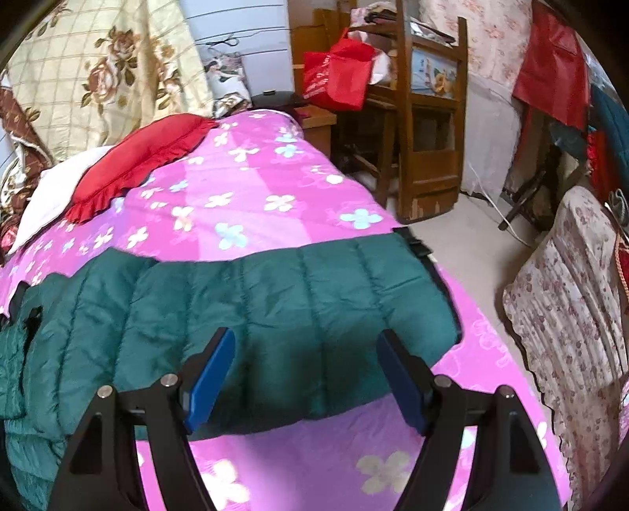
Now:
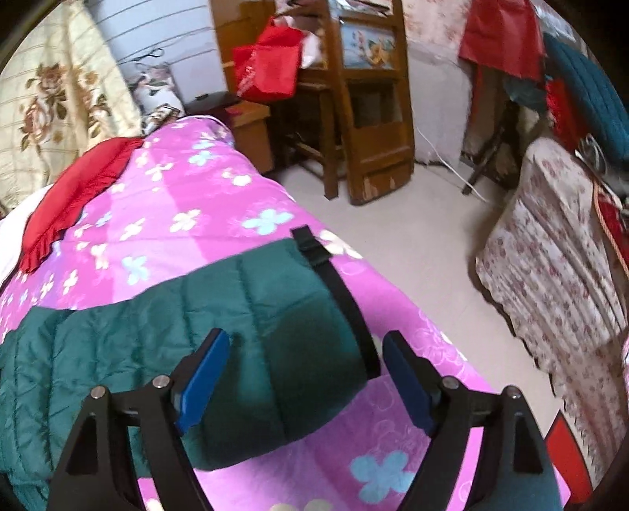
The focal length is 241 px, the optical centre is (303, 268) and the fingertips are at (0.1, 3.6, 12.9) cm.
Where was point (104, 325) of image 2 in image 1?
[199, 279]
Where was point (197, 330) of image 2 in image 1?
[319, 293]
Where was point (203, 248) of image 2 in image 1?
[308, 229]
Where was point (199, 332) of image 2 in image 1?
[321, 295]
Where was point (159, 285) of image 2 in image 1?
[270, 252]
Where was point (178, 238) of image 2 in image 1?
[276, 216]
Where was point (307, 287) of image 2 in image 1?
[414, 271]
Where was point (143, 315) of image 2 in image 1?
[252, 275]
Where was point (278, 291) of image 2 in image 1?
[393, 270]
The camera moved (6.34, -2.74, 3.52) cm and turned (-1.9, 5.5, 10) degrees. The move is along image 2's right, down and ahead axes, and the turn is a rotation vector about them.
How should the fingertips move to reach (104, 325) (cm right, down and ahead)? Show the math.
Same point in image 1: (199, 279)
Lens distortion: too large to triangulate
Depth ≈ 14.4 cm
Right of the camera ≈ -16.4 cm
Down from the camera ≈ 4.7 cm
From the fingertips = (right, down, depth) − fingertips = (-16.4, 4.7, 14.4) − (0.1, 3.6, 12.9) = (-16.5, 1.1, 1.5) cm
Is that point where the fingertips would close? no
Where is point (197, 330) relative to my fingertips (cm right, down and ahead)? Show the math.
Same point in image 1: (319, 293)
Lens distortion: too large to triangulate
Depth ≈ 13.8 cm
Right of the camera ≈ -6.7 cm
Down from the camera ≈ 3.9 cm
From the fingertips = (right, down, depth) − fingertips = (-6.7, 3.9, 13.8) − (0.1, 3.6, 12.9) = (-6.8, 0.3, 0.9) cm
Is that point where the fingertips would close? no
